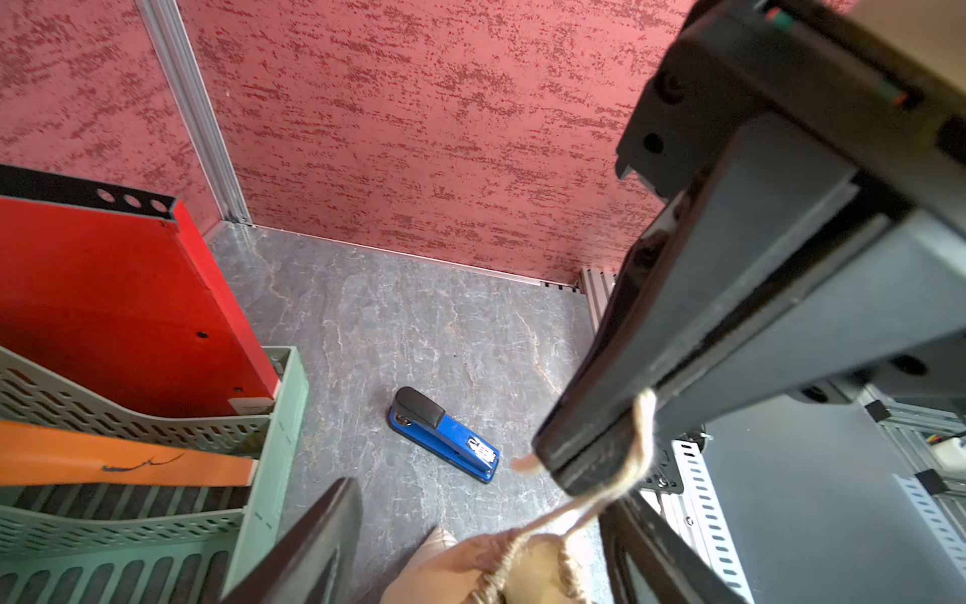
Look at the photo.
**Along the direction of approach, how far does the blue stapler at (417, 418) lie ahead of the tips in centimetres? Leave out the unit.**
24.5

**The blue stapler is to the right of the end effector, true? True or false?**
false

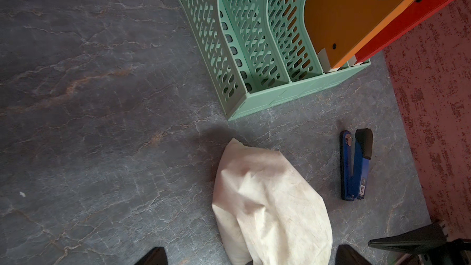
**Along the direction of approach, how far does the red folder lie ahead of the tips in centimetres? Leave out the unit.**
24.7

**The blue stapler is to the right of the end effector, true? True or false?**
true

